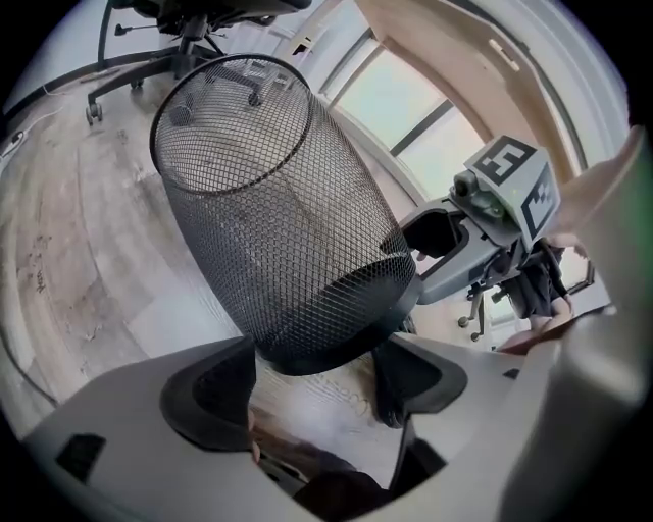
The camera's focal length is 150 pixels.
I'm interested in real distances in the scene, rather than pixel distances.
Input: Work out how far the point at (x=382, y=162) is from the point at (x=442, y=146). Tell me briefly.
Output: Roughly 23.8 inches in a straight line.
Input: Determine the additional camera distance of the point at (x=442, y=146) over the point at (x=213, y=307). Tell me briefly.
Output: About 28.9 inches.
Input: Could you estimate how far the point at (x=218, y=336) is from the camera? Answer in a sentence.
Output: It's about 6.5 inches away.
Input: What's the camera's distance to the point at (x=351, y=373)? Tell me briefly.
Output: 9.6 inches, roughly.
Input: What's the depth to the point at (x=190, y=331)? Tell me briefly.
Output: About 5.9 inches from the camera.
